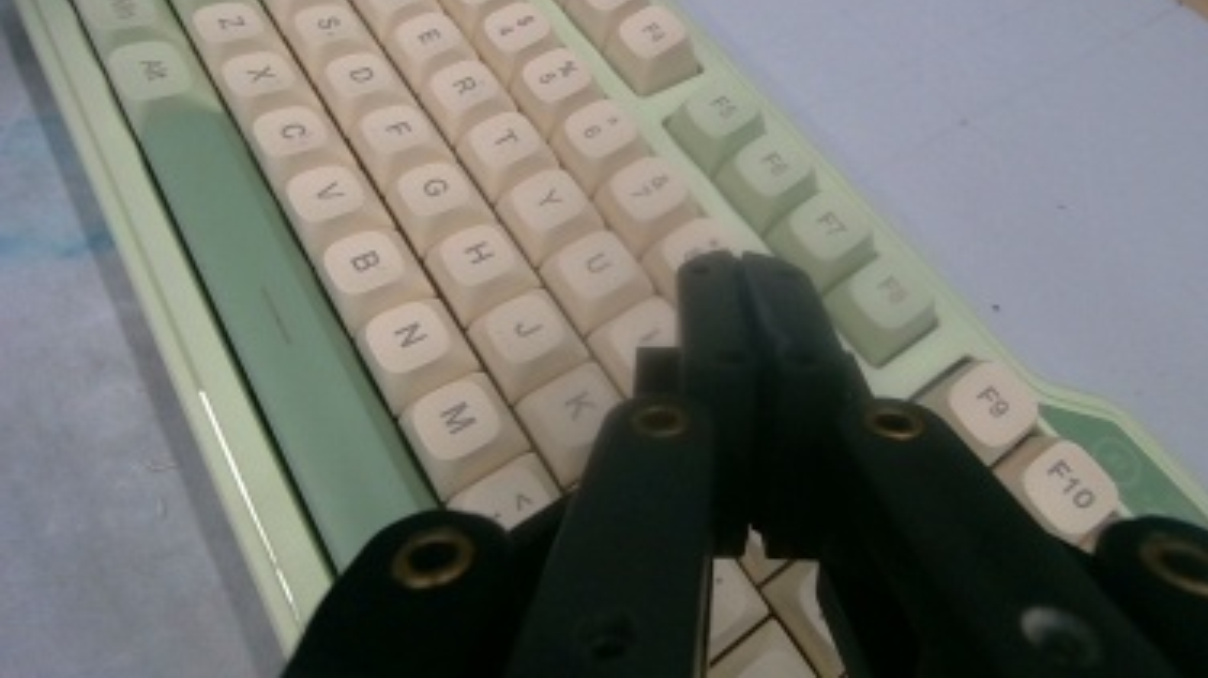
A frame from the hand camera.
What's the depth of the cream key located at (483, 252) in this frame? 139 millimetres
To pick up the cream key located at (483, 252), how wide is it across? 16 millimetres
